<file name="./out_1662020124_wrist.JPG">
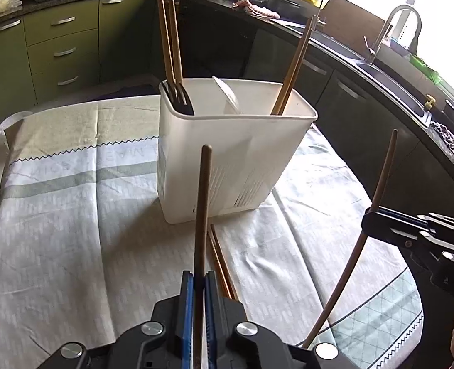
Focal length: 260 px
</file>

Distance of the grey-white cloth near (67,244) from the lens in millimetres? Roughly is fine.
About 245 millimeters.
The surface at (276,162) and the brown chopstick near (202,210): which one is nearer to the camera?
The brown chopstick near (202,210).
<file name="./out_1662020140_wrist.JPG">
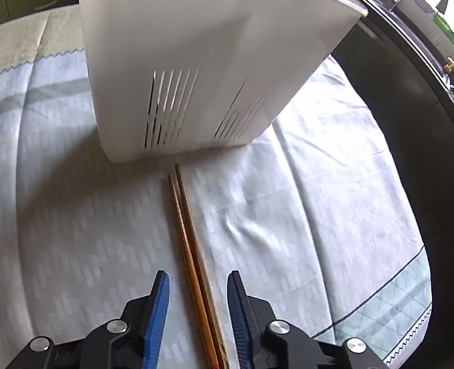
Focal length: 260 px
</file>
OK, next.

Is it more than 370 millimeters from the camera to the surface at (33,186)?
No.
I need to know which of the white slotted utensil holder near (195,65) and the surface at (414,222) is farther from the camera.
The surface at (414,222).
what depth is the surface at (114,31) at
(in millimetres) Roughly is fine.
About 81 millimeters.
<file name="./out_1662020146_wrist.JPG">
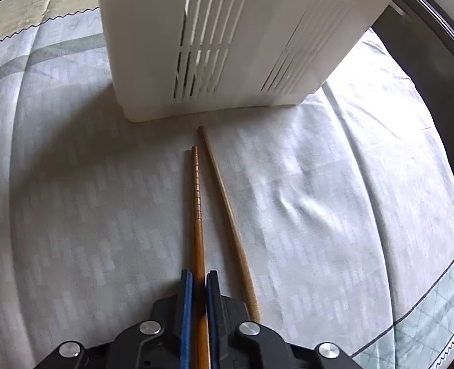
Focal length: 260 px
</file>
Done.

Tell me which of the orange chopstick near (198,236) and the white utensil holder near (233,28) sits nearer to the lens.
The white utensil holder.
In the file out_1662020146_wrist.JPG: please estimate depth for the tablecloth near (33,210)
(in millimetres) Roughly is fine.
About 114 millimeters.
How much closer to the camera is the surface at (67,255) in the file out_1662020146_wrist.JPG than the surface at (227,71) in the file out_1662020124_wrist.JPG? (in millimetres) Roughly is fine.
1140 millimeters.
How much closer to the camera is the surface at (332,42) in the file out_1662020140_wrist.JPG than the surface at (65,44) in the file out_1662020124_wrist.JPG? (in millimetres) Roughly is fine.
1049 millimeters.
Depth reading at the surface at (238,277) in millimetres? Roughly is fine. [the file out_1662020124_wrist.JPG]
About 277 millimeters.
